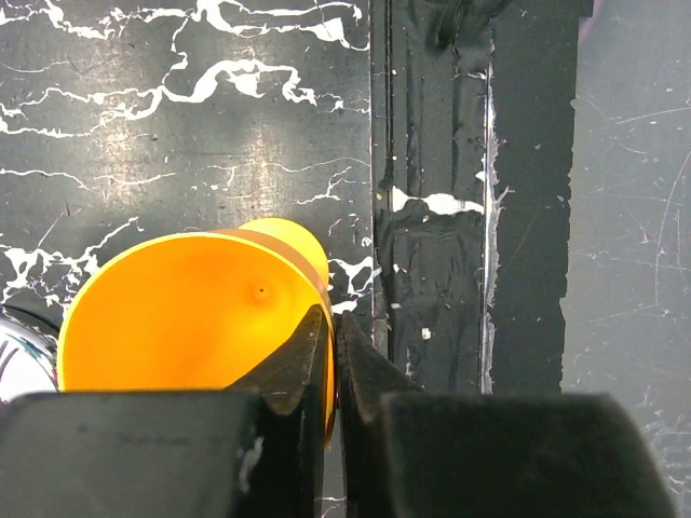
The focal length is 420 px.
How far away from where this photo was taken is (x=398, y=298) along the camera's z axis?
0.286m

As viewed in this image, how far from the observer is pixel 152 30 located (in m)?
0.264

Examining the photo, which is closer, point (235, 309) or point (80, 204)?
point (235, 309)

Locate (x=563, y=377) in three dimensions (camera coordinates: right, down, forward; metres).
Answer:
(0.157, 0.080, 0.292)

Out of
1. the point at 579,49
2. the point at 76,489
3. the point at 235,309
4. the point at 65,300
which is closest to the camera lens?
the point at 76,489

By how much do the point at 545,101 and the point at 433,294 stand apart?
0.142m

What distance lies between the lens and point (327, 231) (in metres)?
0.280

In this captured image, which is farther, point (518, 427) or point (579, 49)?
point (579, 49)

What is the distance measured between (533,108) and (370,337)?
0.599ft

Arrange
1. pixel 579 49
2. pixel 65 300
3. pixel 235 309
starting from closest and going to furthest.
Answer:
pixel 235 309 → pixel 579 49 → pixel 65 300

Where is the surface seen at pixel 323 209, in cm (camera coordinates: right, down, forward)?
(-0.9, -3.4, 27.8)

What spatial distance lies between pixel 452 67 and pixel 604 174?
0.396 ft

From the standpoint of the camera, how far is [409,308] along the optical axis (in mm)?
287

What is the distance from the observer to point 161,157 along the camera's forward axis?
27.5cm

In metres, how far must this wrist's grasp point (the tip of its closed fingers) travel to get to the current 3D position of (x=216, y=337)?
0.061

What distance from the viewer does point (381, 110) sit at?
0.885ft

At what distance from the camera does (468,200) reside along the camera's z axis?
0.277 meters

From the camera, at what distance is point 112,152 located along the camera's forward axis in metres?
0.275

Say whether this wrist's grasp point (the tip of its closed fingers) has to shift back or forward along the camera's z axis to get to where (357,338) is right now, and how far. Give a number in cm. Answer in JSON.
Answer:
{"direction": "back", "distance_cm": 3.9}

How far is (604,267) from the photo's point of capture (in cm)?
28.1

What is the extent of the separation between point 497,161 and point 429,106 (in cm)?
5.6

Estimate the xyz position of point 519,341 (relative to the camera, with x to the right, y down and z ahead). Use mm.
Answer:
(125, 55, 289)

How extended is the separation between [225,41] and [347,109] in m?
0.088

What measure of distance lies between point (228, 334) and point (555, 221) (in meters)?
0.220

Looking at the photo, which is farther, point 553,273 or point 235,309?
point 553,273

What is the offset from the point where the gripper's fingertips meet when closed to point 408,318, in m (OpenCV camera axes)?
(0.050, 0.020, 0.139)

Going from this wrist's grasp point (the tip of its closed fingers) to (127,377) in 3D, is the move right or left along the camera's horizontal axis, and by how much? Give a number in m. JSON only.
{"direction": "left", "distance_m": 0.068}
